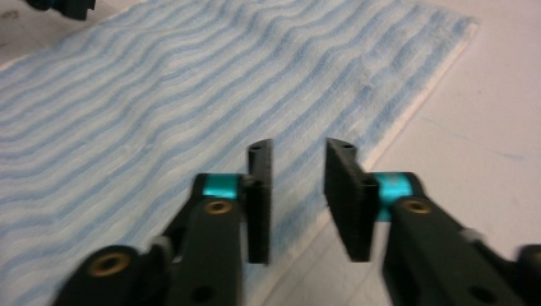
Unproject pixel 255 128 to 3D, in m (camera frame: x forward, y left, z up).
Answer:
(0.170, 0.009, 0.015)

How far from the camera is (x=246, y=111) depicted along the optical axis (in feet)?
0.586

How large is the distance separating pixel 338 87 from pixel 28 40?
0.267 meters

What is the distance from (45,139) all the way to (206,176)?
15.5 centimetres

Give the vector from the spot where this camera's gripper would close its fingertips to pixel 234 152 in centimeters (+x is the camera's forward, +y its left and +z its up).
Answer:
(4.9, 3.0, 0.7)

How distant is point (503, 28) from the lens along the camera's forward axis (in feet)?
0.701

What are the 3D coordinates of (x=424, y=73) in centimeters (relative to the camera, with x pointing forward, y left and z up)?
(19.0, -10.6, 5.5)

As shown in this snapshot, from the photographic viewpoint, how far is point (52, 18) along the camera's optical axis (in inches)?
10.19

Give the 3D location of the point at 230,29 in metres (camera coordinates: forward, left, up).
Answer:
(0.232, 0.033, 0.103)

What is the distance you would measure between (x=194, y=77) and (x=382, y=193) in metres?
0.164

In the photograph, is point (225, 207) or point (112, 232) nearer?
point (225, 207)

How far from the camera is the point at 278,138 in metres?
0.165

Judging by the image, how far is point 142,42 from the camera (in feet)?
0.741

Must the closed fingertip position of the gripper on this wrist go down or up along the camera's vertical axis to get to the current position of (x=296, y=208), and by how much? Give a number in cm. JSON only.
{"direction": "down", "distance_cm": 2.2}

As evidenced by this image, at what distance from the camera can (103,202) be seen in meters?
0.147

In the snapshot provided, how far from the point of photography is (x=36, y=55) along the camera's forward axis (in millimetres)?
225

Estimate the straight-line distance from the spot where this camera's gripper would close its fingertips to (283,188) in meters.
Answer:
0.036

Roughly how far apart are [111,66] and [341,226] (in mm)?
210

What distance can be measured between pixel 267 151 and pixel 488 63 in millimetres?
193

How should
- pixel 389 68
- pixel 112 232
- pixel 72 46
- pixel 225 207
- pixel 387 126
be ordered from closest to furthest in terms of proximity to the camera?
pixel 225 207 < pixel 112 232 < pixel 387 126 < pixel 389 68 < pixel 72 46

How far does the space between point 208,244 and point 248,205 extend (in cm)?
2.1

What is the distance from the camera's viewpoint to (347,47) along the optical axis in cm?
21.0

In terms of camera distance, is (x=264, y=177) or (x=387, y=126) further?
(x=387, y=126)

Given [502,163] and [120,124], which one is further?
[120,124]

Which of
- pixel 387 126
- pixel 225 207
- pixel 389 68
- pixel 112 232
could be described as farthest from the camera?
pixel 389 68

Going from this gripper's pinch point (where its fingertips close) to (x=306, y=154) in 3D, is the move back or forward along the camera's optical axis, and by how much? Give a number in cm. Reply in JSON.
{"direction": "forward", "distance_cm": 4.5}

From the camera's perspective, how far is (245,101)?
0.184 m
